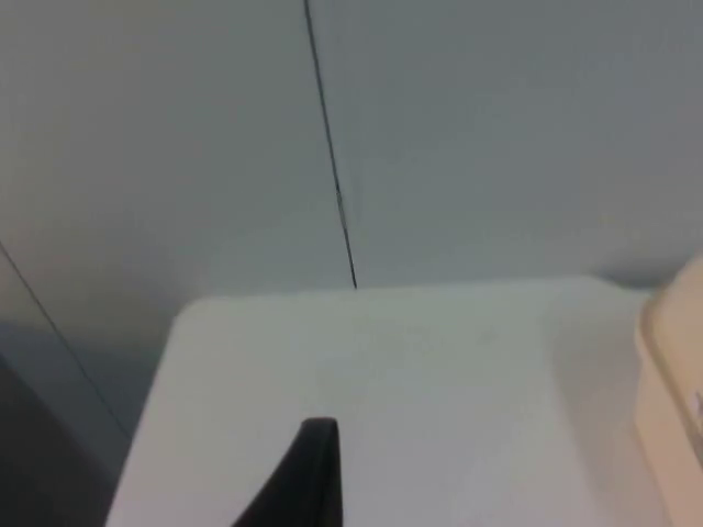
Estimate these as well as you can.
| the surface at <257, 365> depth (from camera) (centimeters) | 73.1 |
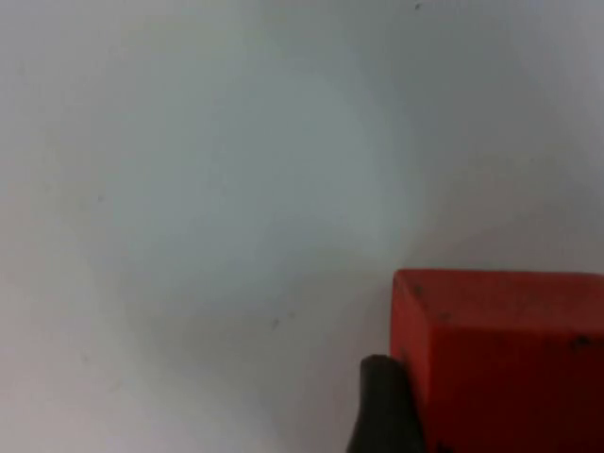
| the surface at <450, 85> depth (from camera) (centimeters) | 12.8 |
